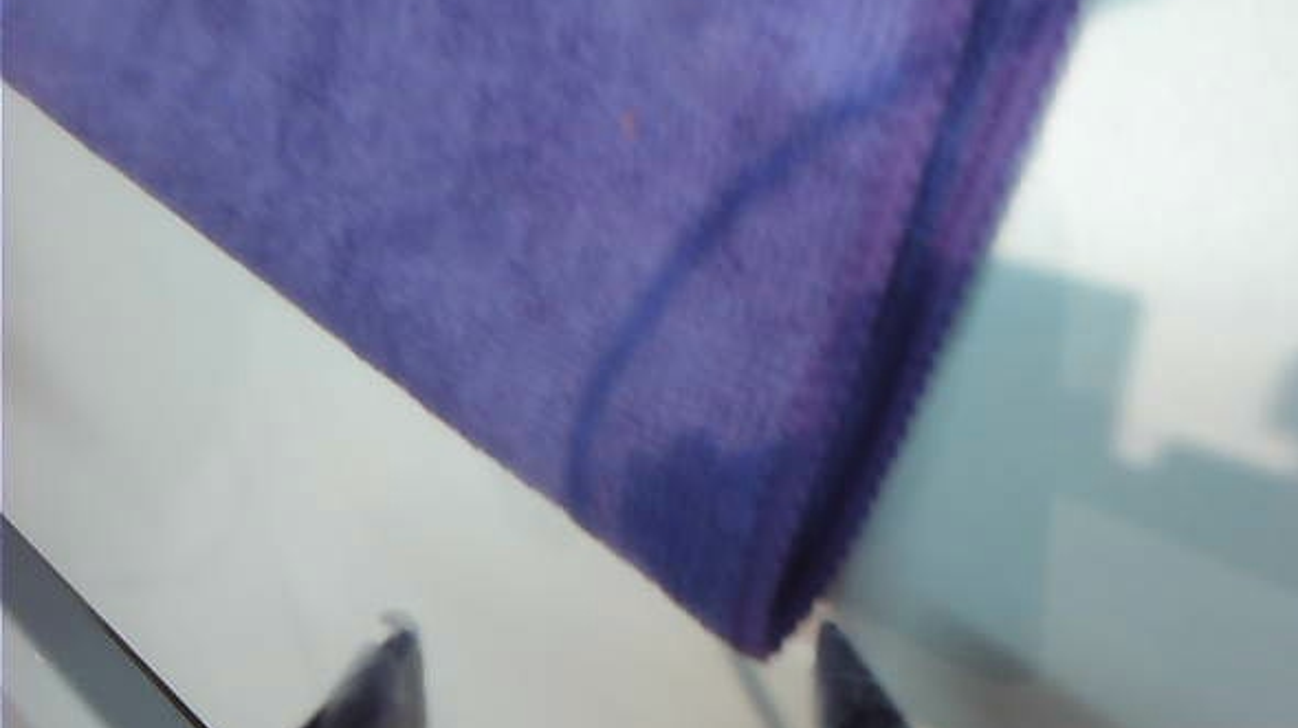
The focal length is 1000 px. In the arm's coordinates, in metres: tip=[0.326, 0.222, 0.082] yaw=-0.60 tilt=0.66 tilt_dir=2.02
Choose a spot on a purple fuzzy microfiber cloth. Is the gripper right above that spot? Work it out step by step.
Purple fuzzy microfiber cloth: at (603, 60)
Spot straight below the gripper: (815, 485)
Gap right in the picture ≈ -0.034 m
Gap up in the picture ≈ 0.051 m
Picture right, in the arm's axes = (cos(yaw), sin(yaw)) = (cos(-0.60), sin(-0.60)) = (0.825, -0.565)
Picture up, in the arm's axes = (-sin(yaw), cos(yaw)) = (0.565, 0.825)
Move = gap right × picture right + gap up × picture up = -0.034 × (0.825, -0.565) + 0.051 × (0.565, 0.825) = (0.001, 0.061) m
Target = tip + move = (0.326, 0.222) + (0.001, 0.061) = (0.327, 0.283) m
Length of the move = √(0.001² + 0.061²) = 0.061 m
Lined up (within 0.02 m)? 0.061 ≥ 0.02, so no
